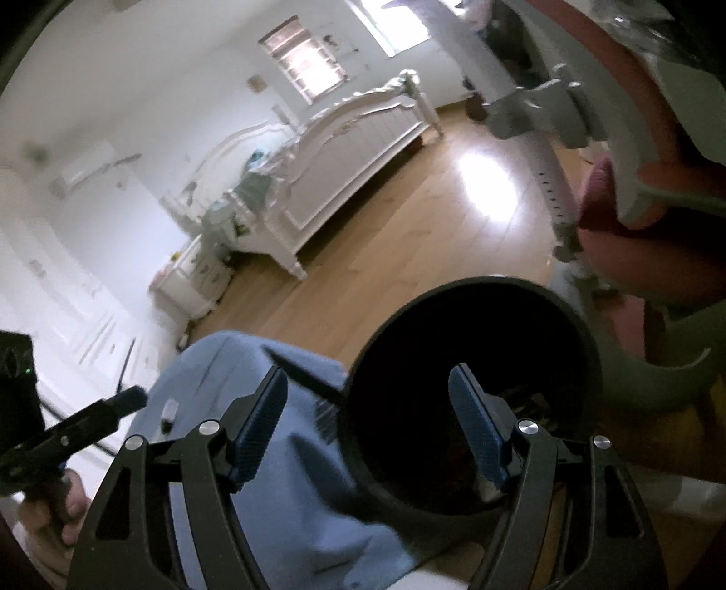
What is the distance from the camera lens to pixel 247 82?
269.2 cm

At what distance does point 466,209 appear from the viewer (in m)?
1.229

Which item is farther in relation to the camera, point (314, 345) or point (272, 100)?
point (272, 100)

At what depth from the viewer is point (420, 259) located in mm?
1183

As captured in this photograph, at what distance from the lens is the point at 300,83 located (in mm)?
2945

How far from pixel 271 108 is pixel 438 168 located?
2.802 m

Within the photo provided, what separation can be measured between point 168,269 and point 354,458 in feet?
8.835

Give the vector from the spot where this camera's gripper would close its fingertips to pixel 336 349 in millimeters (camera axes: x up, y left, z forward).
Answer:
(-150, 111, 983)

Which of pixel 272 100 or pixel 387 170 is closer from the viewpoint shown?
pixel 387 170

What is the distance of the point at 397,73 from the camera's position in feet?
8.589

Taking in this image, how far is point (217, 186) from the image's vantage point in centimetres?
281.3

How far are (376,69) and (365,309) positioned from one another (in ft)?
11.100

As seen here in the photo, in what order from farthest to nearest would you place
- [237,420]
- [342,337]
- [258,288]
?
[258,288] → [342,337] → [237,420]

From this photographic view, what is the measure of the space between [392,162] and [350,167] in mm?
727

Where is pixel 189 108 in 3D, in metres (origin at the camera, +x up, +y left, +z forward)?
(2.459, 2.214, 2.385)

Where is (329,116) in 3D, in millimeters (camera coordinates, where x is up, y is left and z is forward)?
(1203, 228, 1518)

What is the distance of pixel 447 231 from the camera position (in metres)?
1.205

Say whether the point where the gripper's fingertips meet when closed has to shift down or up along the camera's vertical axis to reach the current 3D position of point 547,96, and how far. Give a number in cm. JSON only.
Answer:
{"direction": "up", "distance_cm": 29.5}

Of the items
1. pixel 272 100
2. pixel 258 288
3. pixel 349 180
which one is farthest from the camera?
pixel 272 100

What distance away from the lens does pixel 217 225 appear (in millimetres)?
2415

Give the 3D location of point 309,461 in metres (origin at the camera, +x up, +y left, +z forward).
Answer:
(-0.125, 0.043, 0.194)

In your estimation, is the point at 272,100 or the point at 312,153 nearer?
the point at 312,153

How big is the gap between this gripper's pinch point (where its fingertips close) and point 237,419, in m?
0.065

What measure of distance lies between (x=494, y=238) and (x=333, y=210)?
1070mm

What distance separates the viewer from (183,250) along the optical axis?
94.05 inches

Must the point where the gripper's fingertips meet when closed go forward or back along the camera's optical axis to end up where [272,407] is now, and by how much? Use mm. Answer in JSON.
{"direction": "back", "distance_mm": 34}

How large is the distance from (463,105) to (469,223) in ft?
7.919
